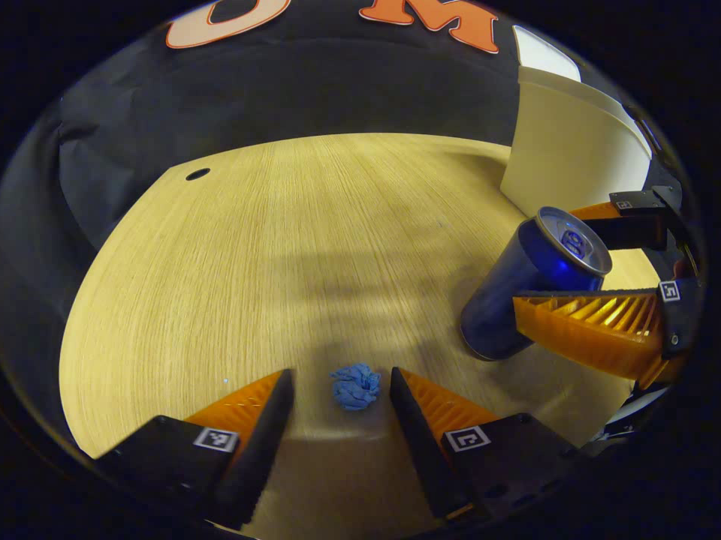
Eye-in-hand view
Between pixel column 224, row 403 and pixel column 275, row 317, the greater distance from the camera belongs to pixel column 275, row 317.
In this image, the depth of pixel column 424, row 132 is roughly 51 cm.
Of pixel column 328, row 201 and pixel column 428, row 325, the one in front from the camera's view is pixel column 428, row 325.
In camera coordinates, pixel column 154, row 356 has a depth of 14 cm.
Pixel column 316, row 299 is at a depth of 19 cm.
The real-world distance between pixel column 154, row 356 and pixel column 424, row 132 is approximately 70 cm.
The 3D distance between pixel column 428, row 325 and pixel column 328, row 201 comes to 21 cm.
